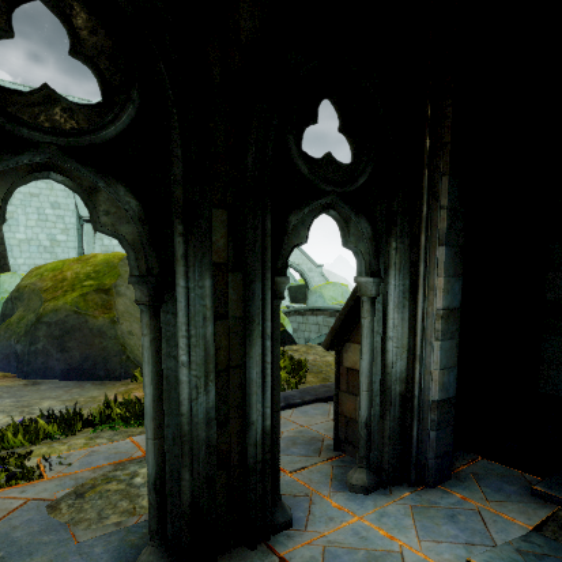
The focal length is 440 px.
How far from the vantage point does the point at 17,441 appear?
5646 mm

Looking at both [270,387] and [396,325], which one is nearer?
[270,387]

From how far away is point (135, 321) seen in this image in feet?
41.2

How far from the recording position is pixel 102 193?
290cm

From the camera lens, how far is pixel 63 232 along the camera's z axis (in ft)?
81.4

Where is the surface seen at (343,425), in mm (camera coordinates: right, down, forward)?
(796, 1828, 5268)

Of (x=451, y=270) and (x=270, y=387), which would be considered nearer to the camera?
(x=270, y=387)

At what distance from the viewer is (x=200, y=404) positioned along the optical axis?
122 inches

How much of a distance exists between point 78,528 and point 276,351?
2344mm

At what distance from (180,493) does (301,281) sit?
137ft

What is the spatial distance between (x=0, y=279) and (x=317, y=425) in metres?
18.9

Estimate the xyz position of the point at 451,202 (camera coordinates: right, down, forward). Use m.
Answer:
(1.69, -0.76, 4.34)

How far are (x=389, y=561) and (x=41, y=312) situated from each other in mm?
11333

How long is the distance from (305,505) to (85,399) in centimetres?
677

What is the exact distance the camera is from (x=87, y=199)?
9.35 ft

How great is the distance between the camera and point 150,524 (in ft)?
10.1

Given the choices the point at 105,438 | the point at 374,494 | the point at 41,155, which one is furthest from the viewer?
the point at 105,438

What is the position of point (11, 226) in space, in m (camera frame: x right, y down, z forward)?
(-13.67, -2.61, 23.43)

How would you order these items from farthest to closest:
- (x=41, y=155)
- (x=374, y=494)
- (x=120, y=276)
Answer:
(x=120, y=276) > (x=374, y=494) > (x=41, y=155)

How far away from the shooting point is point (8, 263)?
23314 mm

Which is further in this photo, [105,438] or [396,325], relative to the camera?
[105,438]

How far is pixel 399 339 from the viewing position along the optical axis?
4.38 meters

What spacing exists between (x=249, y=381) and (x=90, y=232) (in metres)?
23.2
